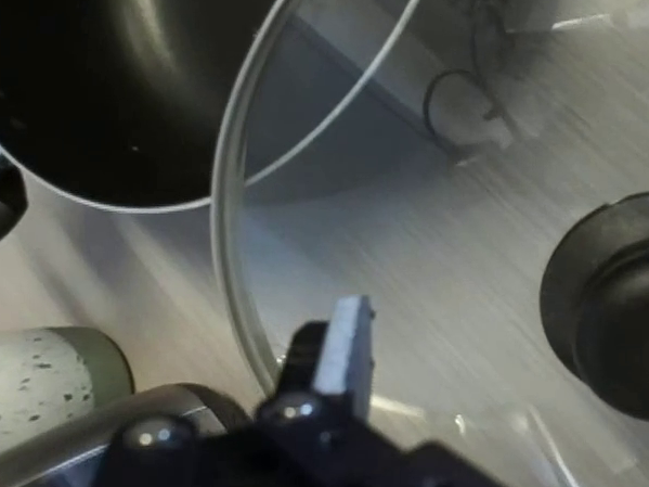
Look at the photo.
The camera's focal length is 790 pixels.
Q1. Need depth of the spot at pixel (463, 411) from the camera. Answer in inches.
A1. about 13.4 inches

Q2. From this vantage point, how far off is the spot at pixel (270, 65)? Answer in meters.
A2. about 0.217 meters

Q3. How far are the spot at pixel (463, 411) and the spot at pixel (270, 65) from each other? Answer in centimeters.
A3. about 18.7 centimeters

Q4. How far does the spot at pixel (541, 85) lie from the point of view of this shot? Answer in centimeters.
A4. about 30.8 centimeters

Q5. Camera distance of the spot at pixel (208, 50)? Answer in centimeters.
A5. about 39.1 centimeters

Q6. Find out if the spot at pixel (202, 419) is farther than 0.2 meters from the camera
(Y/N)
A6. Y

